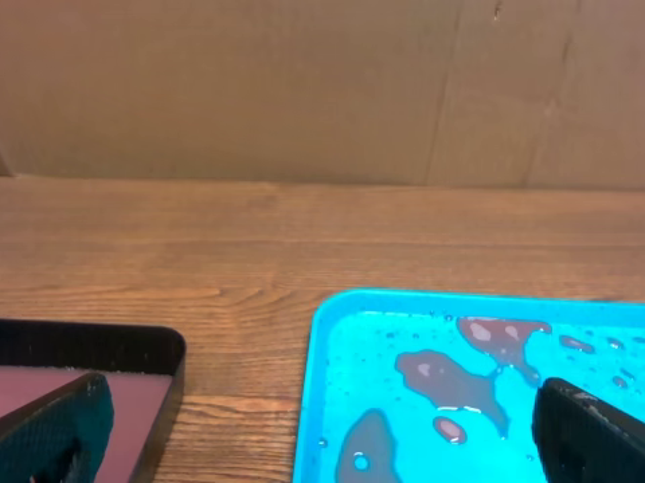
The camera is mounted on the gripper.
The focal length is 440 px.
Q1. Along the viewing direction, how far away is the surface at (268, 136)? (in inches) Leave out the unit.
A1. 24.0

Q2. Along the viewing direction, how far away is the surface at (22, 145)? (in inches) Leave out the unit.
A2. 26.6

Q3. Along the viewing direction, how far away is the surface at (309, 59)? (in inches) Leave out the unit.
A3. 21.6

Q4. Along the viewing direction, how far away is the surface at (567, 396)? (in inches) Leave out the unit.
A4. 3.3

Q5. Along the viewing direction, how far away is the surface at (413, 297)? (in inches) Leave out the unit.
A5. 14.8

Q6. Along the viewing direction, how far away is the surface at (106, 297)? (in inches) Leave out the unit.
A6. 15.4

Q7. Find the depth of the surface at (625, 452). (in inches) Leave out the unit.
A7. 2.7

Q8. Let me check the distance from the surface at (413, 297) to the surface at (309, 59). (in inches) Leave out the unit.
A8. 13.4

